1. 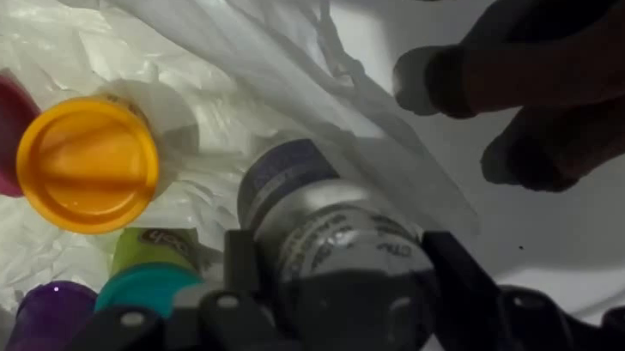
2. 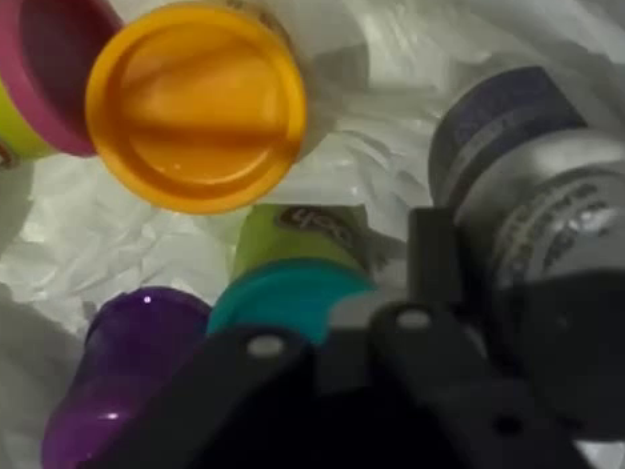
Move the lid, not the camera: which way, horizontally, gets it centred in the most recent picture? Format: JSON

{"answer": "right"}

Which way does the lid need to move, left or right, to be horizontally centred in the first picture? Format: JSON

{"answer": "right"}

